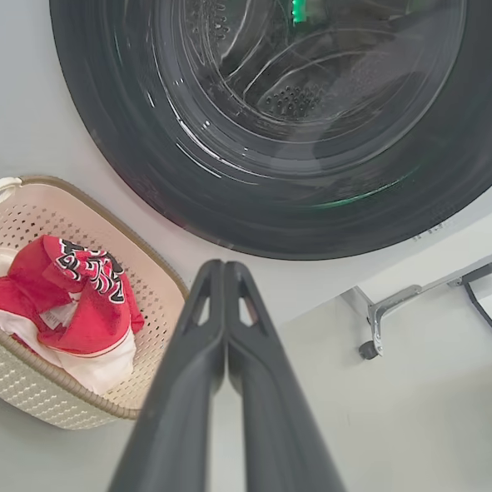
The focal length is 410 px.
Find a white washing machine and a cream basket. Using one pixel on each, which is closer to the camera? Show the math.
White washing machine: at (311, 82), depth ≈ 43.7 cm
Cream basket: at (22, 207), depth ≈ 48.8 cm
Comparison: 43.7 < 48.8
Closer: white washing machine
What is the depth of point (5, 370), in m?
0.375
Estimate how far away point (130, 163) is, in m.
0.445
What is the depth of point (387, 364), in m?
1.241
